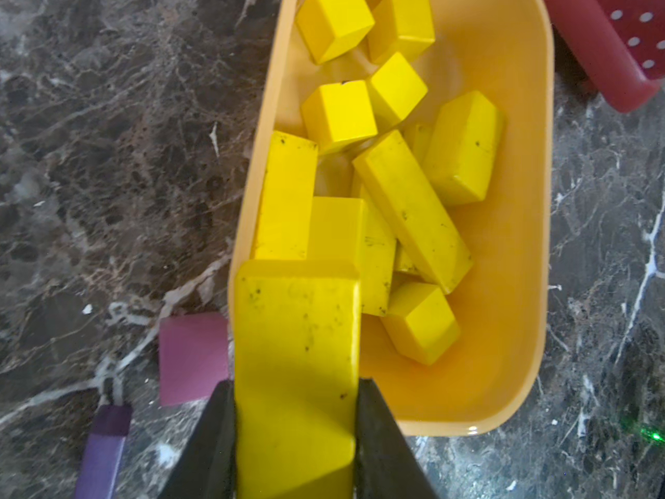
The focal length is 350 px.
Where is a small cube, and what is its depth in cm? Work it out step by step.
Pixel: (421, 325)
Edge pixels: (391, 339), (449, 307)
Span in pixels = √((449 - 391)² + (339 - 307)²) = 66 px
Real span ≈ 3.8 cm
Distance from the camera = focal length · real span / span in pixels = 350 · 3.8 / 66 = 20.2 cm
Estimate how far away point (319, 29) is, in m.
0.20
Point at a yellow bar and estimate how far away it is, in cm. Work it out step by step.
Pixel: (296, 321)
Edge pixels: (235, 386), (357, 386)
Span in pixels = 357 - 235 = 122 px
Real span ≈ 2.8 cm
Distance from the camera = focal length · real span / span in pixels = 350 · 2.8 / 122 = 8.0 cm
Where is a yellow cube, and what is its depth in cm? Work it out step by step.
Pixel: (335, 20)
Edge pixels: (301, 33), (365, 1)
Span in pixels = √((365 - 301)² + (33 - 1)²) = 72 px
Real span ≈ 4.1 cm
Distance from the camera = focal length · real span / span in pixels = 350 · 4.1 / 72 = 19.9 cm
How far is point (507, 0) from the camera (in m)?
0.22
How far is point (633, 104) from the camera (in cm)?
29.0
